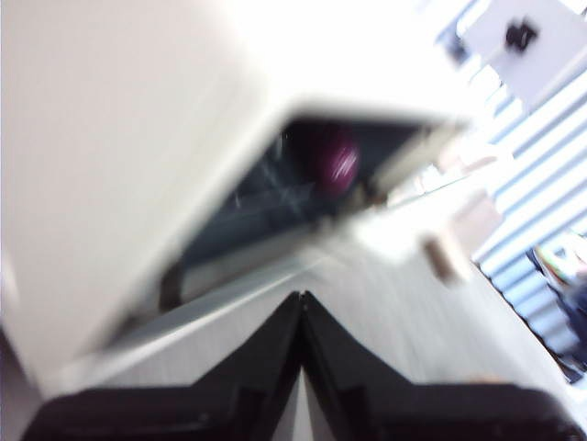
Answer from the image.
Depth-wise, pixel (x=21, y=112) exceeds the oven at (x=138, y=165) by 3 centimetres.
